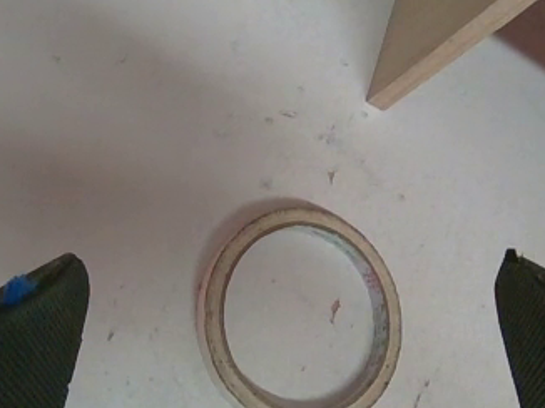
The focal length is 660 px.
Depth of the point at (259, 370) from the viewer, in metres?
0.265 metres
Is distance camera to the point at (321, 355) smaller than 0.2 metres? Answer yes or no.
No
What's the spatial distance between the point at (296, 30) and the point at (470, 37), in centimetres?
9.2 centimetres
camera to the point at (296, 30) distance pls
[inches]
12.8 inches
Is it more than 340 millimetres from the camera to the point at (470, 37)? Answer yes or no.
No
